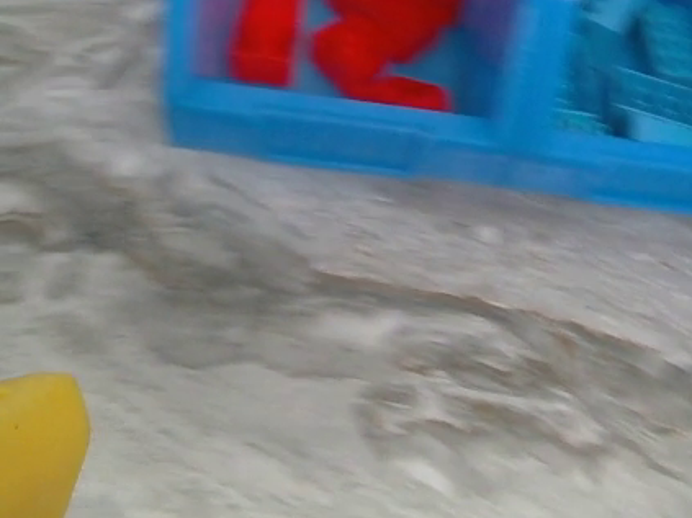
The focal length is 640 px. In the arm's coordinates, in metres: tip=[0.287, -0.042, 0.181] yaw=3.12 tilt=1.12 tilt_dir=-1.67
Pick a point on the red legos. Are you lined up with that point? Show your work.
Red legos: at (354, 5)
Going straight down, the gripper lands: below the image
Offset right in the image ≈ -0.005 m
Offset up in the image ≈ 0.272 m
Image right, in the arm's axes = (cos(yaw), sin(yaw)) = (cos(3.12), sin(3.12)) = (-1.000, 0.022)
Image up, in the arm's axes = (-sin(yaw), cos(yaw)) = (-0.022, -1.000)
Move = offset right · image right + offset up · image up = -0.005 · (-1.000, 0.022) + 0.272 · (-0.022, -1.000) = (-0.001, -0.272) m
New position = tip + move = (0.287, -0.042) + (-0.001, -0.272) = (0.286, -0.314) m
Distance to move = √((-0.001)² + (-0.272)²) = 0.272 m
Lined up (within 0.02 m)? 0.272 ≥ 0.02, so no
